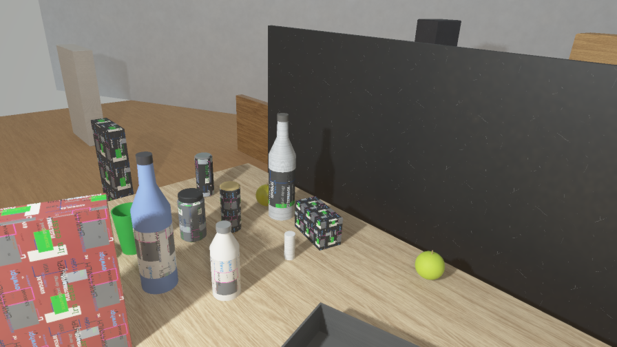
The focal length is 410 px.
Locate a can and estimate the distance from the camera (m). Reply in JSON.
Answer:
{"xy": [204, 173], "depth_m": 1.242}

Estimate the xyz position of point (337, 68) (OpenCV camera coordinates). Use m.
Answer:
(0.090, -0.321, 1.245)

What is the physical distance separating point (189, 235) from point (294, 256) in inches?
10.77

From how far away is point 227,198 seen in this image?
41.05 inches

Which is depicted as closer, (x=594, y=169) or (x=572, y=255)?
(x=594, y=169)

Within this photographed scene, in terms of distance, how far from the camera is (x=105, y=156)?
2.431 meters

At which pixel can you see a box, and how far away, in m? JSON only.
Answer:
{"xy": [318, 222], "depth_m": 1.009}

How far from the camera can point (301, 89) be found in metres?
1.389

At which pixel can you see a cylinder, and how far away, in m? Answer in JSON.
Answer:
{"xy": [289, 245], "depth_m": 0.971}

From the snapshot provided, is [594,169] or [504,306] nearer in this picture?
[594,169]

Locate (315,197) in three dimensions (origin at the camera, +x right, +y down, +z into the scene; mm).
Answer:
(18, 66, 1130)

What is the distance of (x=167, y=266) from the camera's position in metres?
0.847

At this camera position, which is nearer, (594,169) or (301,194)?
(594,169)

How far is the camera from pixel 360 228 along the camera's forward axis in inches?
44.81

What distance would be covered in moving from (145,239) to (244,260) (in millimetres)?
256

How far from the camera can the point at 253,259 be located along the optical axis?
0.987 meters

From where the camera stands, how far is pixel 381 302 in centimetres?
86.2

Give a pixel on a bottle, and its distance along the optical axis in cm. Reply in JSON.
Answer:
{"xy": [281, 173], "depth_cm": 110.6}

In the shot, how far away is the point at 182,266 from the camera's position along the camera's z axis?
3.119 ft

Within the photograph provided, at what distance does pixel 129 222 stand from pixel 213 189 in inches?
14.71

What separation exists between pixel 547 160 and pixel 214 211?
0.865m
